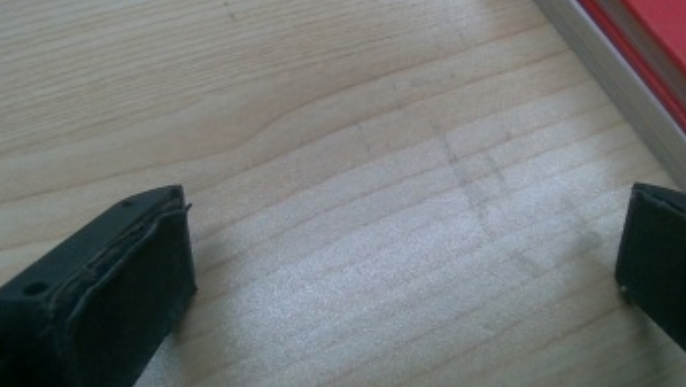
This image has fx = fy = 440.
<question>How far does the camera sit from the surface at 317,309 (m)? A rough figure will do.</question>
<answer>0.10</answer>
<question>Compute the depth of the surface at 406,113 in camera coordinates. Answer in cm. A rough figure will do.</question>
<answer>12</answer>
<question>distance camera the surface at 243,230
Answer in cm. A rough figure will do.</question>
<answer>11</answer>
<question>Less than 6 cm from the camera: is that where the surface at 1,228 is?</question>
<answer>no</answer>
